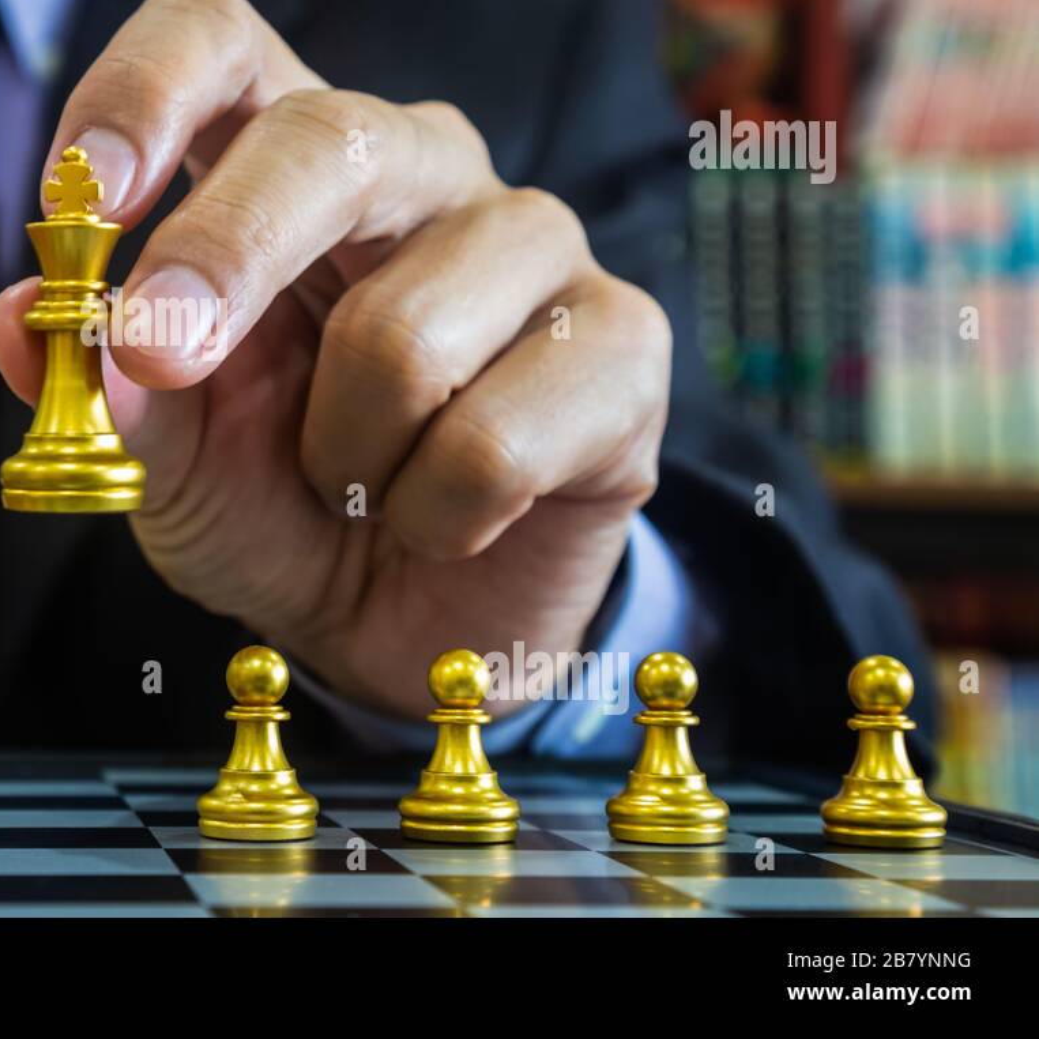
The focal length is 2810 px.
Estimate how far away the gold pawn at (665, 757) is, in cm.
38.8
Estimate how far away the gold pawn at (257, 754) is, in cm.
39.0
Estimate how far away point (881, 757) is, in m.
0.391
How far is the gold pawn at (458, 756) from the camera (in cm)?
38.7
